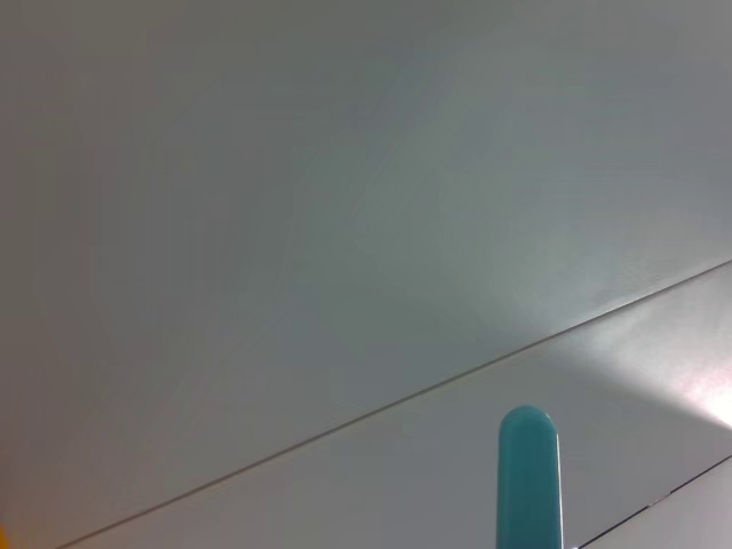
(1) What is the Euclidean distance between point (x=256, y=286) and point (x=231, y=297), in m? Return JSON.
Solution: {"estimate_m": 0.018}
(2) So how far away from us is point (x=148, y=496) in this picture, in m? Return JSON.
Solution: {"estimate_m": 0.502}
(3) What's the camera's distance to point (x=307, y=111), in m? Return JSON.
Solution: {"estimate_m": 0.408}
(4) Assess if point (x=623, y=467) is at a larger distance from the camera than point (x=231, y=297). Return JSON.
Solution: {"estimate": true}
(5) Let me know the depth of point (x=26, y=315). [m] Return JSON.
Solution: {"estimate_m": 0.389}
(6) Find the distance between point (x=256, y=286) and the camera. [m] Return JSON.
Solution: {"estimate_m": 0.453}
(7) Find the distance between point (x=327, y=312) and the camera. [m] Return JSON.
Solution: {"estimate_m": 0.493}
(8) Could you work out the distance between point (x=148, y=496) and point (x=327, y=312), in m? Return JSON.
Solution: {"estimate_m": 0.184}
